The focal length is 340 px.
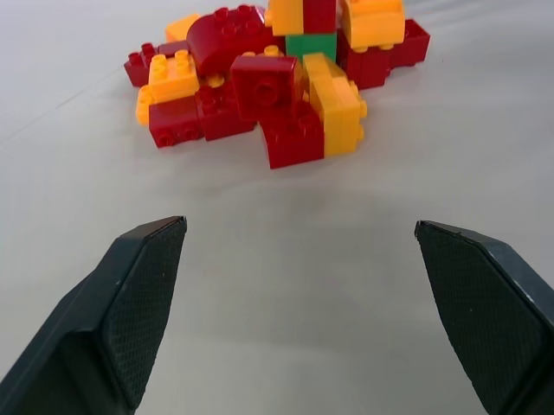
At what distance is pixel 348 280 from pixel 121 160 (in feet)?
0.510

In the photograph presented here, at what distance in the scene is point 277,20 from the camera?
0.181 meters

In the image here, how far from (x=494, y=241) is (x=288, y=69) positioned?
4.44 inches

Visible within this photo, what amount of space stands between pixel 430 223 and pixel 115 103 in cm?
24.6

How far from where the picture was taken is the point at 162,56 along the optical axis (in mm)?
219

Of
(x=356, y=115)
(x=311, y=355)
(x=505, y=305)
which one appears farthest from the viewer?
(x=356, y=115)

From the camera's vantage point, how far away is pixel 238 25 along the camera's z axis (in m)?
0.202

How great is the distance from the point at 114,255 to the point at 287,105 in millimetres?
122

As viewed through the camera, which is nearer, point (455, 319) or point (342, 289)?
point (455, 319)

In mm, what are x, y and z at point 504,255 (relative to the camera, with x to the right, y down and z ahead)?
(48, 10, 71)

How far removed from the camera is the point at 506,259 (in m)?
0.070

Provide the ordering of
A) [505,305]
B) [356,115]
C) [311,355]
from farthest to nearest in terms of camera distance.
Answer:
[356,115] > [311,355] > [505,305]

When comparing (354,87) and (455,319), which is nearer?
(455,319)

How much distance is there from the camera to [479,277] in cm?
7.2

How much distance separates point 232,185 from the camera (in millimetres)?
184

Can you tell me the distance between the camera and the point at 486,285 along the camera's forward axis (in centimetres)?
7.0

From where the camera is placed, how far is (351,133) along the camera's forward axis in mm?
178

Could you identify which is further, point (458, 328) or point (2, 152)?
point (2, 152)

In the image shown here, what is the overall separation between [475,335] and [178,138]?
0.599 feet

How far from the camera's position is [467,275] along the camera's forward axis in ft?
0.251

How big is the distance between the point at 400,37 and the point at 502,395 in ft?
0.599

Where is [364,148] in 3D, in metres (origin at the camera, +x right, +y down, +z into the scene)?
(0.048, -0.033, 0.188)

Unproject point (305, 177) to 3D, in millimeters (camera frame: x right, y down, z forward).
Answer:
(15, -16, 180)
